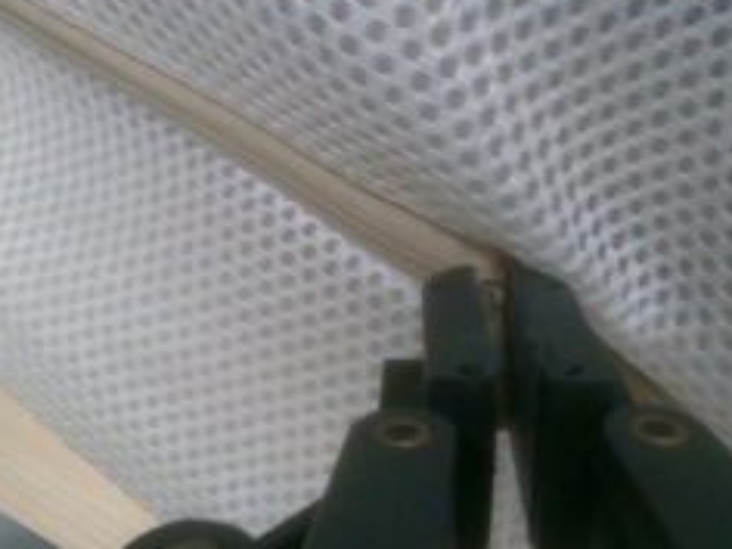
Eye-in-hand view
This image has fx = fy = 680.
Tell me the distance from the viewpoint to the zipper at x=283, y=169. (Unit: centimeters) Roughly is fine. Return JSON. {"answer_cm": 12}
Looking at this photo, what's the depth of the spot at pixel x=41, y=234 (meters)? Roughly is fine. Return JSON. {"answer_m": 0.15}
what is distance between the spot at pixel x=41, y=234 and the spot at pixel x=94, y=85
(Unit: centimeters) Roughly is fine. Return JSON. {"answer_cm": 3}
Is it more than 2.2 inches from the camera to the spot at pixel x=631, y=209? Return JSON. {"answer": true}
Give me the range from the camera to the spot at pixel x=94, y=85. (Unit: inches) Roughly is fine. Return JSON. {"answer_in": 6}
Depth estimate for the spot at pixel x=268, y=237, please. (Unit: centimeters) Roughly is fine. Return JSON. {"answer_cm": 12}
